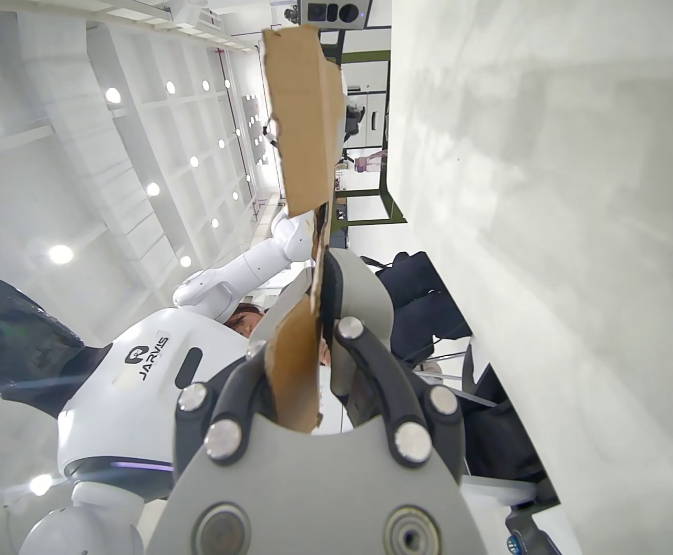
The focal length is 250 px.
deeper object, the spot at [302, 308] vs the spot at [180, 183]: spot at [180, 183]
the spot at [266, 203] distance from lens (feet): 25
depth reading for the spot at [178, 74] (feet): 17
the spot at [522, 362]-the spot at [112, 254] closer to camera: spot at [522, 362]
